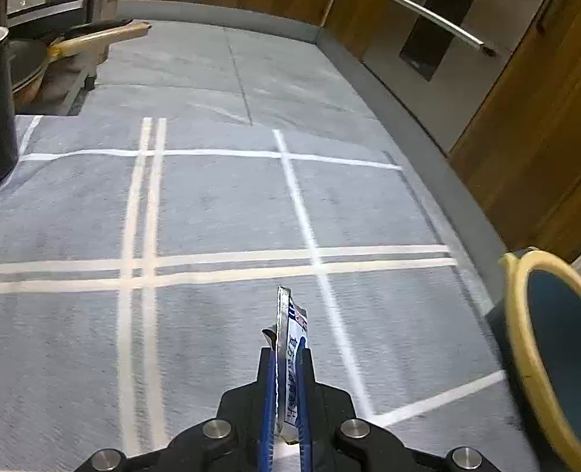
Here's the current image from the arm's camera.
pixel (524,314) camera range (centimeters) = 23.4
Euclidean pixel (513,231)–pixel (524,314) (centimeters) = 46.6
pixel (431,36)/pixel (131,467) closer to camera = pixel (131,467)
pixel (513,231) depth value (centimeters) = 61.4
